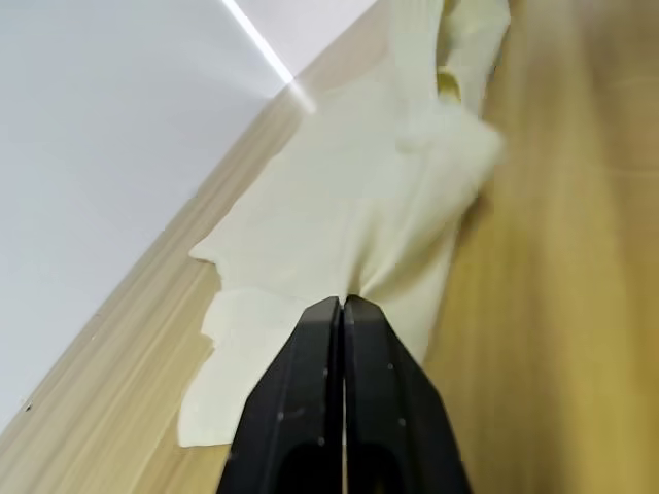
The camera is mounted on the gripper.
Looking through the camera, the spot at pixel (x=18, y=338) is about 47.4 cm away.
The spot at pixel (x=143, y=202) sits 62.9 cm from the camera.
Depth comparison of the spot at pixel (x=150, y=196) and the spot at pixel (x=406, y=121): the farther is the spot at pixel (x=150, y=196).
